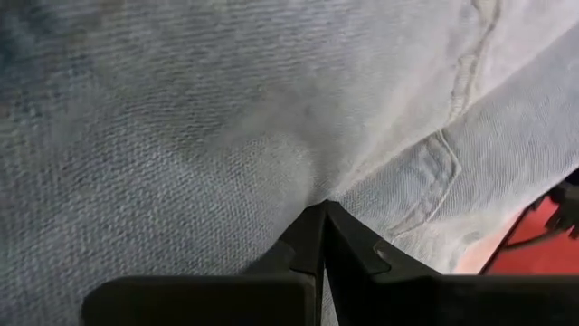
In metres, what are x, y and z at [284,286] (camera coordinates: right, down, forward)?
(-0.001, 0.014, 0.035)

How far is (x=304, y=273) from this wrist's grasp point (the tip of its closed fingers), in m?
0.051

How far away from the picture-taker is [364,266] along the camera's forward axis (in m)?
0.061

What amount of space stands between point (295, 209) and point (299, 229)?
23 mm

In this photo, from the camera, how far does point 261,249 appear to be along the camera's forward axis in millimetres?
97

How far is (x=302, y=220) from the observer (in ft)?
0.287

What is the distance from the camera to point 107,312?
0.120ft

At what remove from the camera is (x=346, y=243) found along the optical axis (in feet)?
0.237

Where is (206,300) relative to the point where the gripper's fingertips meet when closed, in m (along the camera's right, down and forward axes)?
(-0.021, -0.003, -0.074)

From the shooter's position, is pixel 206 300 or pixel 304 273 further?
pixel 304 273

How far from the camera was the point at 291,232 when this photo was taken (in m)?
0.079

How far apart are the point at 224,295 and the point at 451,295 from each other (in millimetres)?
28

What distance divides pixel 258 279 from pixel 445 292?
23mm

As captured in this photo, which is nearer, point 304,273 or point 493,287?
point 493,287

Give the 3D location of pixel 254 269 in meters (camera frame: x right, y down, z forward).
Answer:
(-0.008, 0.021, 0.061)

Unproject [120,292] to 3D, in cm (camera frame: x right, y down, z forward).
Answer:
(-2.1, 1.5, 3.5)

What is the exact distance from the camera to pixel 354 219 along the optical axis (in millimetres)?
88

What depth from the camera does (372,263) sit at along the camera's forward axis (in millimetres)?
63

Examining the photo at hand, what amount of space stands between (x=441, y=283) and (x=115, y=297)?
0.130 ft

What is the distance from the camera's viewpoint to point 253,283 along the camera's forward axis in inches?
1.38
